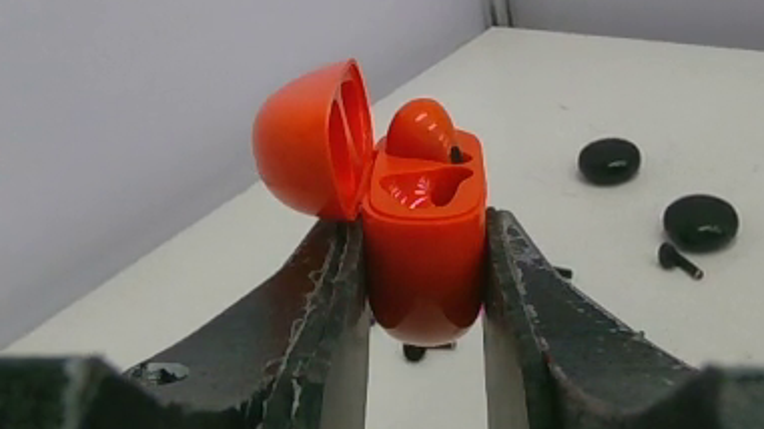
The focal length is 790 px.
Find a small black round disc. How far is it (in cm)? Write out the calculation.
Location: (608, 161)
Edge pixels: (578, 162), (640, 162)
Size in pixels = 640 - 578 = 62 px
Real size: about 4.8 cm
Distance from the camera = focal length * real size / size in pixels = 790 * 4.8 / 62 = 61.2 cm
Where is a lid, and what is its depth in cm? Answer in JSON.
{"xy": [313, 131], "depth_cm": 12.4}
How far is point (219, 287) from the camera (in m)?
0.602
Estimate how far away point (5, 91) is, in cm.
58.4
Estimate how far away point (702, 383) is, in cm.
3.4
